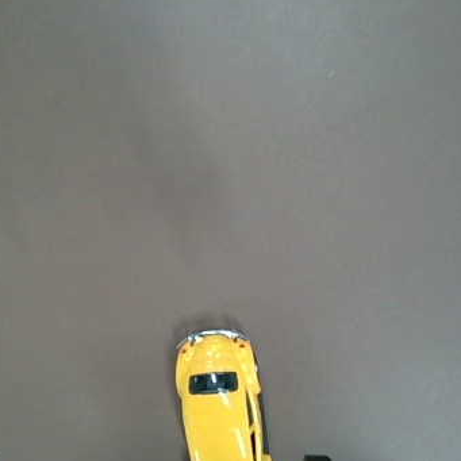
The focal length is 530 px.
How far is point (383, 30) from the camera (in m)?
0.262
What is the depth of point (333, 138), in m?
0.274
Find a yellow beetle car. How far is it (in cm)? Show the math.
Pixel: (222, 418)
Edges: (183, 429), (263, 417)
Apparent size = sqrt((263 - 183)^2 + (429 - 417)^2) = 81 px
Actual size ≈ 4.3 cm
Depth = focal length * actual size / apparent size = 530 * 4.3 / 81 = 28.1 cm
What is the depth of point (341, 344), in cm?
28.9
